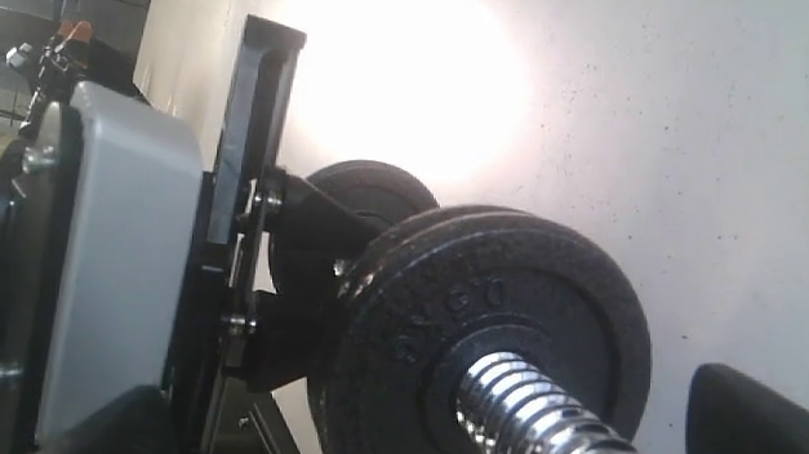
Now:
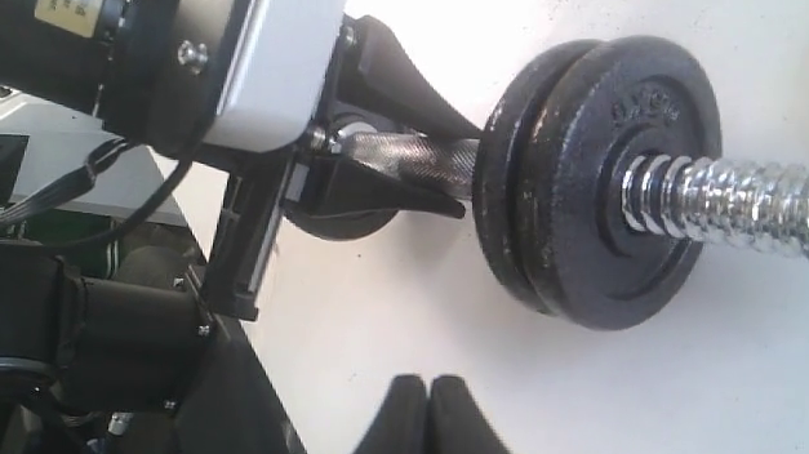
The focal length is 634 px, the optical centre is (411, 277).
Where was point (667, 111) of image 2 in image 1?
moved
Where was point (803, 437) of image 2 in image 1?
out of view
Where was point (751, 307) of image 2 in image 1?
out of view
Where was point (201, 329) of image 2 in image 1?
out of view
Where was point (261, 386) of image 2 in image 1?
out of view
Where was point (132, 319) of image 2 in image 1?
out of view
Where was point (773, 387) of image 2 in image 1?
out of view
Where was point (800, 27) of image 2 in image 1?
out of view
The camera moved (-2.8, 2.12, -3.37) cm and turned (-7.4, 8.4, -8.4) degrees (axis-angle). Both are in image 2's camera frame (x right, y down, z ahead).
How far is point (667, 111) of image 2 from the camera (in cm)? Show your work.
Same point in image 1: it moved, so can't triangulate
Depth by eye ≈ 18.3 cm
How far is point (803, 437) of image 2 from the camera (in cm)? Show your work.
Same point in image 1: out of view, so can't triangulate
Depth by eye ≈ 20.2 cm
